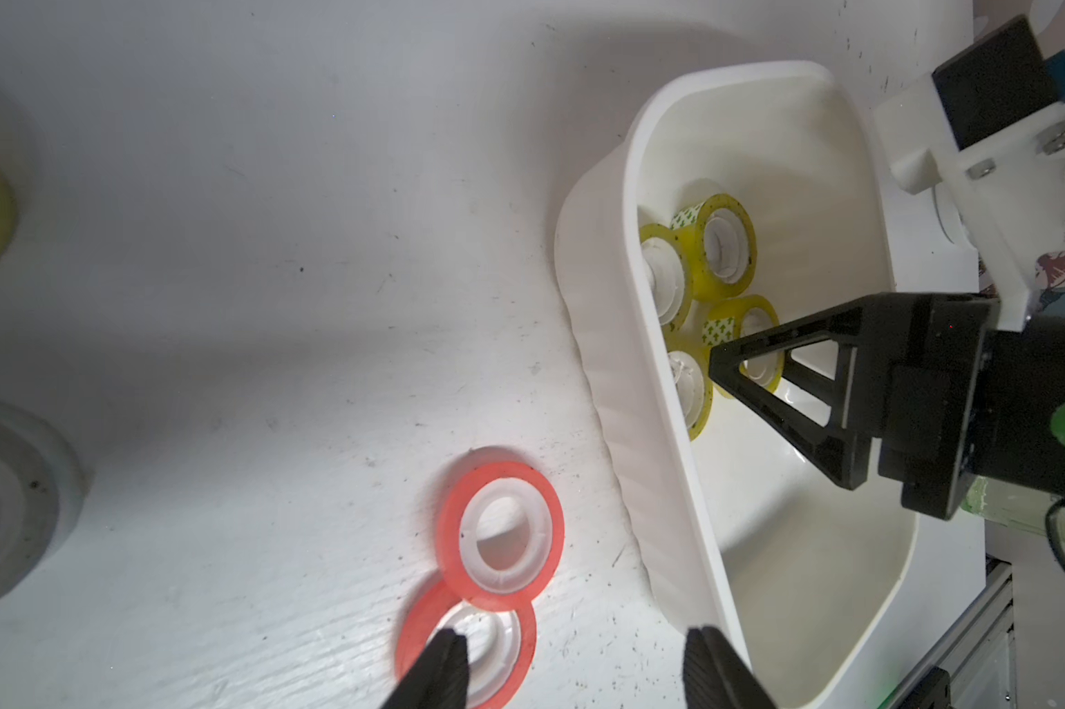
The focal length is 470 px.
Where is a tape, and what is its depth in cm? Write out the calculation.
Position in the image: (714, 228)
Opposite edges: (704, 202), (734, 296)
Span in the image = √((734 − 704)² + (296 − 202)²) = 99 px
Physical span ≈ 4.6 cm
Depth = focal length × physical span ÷ span in the image = 470 × 4.6 ÷ 99 = 21.8 cm
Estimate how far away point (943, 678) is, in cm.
42.4
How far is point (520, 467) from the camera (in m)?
0.185
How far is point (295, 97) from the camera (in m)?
0.147
